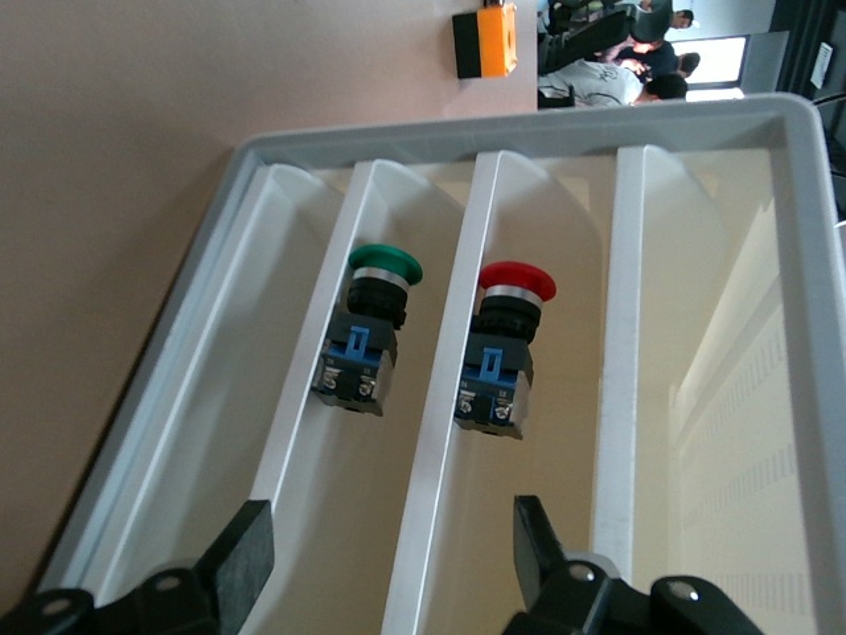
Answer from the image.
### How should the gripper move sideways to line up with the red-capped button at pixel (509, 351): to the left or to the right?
right

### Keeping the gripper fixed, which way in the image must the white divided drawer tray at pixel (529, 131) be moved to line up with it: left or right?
left

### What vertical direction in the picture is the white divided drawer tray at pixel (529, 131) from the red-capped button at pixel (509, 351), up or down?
up

